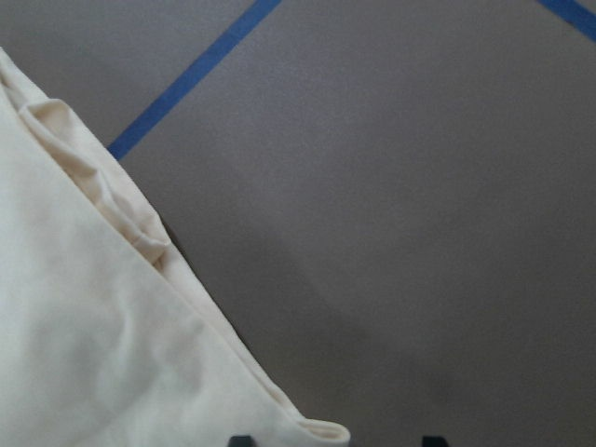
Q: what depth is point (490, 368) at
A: Roughly 165 mm.
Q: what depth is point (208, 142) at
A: Roughly 203 mm.
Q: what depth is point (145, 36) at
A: Roughly 220 mm.
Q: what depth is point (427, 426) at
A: Roughly 165 mm.
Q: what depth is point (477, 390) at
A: Roughly 164 mm.
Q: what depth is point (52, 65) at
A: Roughly 227 mm.
